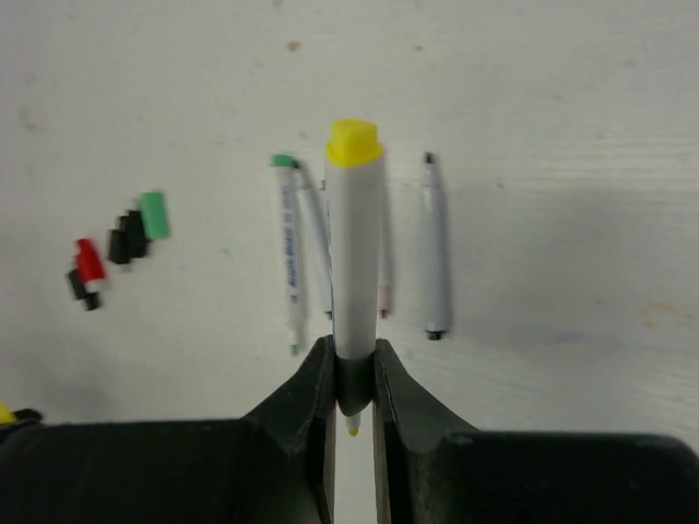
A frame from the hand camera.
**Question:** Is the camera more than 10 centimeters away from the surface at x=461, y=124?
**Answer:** yes

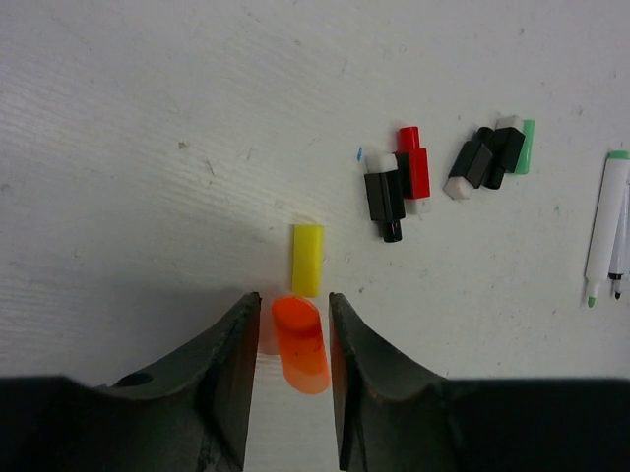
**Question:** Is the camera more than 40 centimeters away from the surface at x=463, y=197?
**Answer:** no

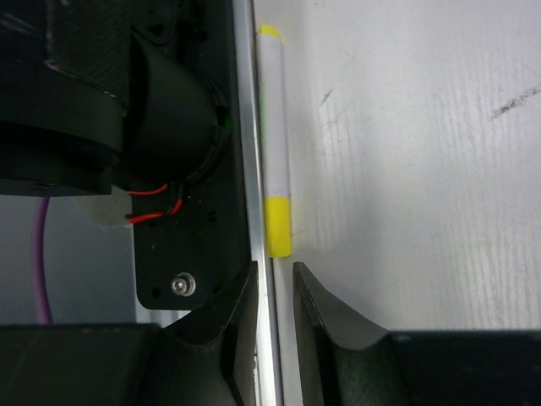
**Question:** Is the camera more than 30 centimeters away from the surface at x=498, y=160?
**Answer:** no

